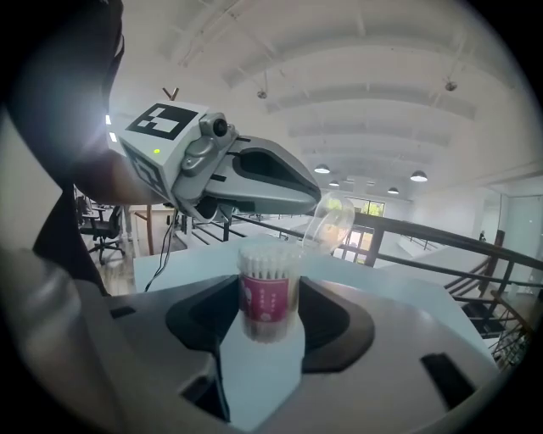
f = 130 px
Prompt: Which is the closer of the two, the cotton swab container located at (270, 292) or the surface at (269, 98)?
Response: The cotton swab container located at (270, 292)

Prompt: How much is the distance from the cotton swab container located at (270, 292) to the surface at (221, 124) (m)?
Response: 0.151 metres

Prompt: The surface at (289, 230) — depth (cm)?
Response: 102.9 centimetres

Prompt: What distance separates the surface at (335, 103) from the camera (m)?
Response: 2.541 metres

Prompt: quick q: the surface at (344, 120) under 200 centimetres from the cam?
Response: Nope

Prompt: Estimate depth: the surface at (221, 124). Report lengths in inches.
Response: 4.2 inches

